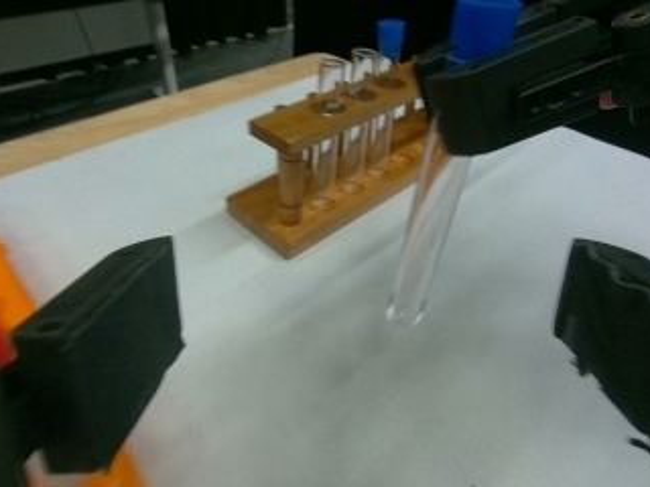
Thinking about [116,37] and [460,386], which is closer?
[460,386]

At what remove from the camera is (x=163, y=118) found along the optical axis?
1.516ft

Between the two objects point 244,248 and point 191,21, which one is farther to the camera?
point 191,21

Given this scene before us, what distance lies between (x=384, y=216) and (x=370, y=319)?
9.9cm

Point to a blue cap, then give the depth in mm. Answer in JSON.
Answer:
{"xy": [484, 27], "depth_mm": 108}

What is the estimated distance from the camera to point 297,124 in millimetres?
245

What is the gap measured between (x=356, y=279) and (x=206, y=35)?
7.567 feet

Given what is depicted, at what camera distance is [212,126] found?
0.42 meters

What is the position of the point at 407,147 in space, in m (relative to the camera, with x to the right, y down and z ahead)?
(0.070, -0.083, 0.377)

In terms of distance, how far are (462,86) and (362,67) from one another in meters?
0.18

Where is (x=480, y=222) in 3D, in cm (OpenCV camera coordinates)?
(11.6, -1.6, 32.8)

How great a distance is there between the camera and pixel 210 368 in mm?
225

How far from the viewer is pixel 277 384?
22.0 centimetres

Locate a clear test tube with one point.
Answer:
(429,230)

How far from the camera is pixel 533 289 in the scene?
279mm

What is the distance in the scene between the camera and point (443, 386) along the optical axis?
0.22 m

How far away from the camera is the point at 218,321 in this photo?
247mm

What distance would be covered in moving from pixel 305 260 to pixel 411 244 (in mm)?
143

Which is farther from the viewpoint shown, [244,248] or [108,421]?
[244,248]
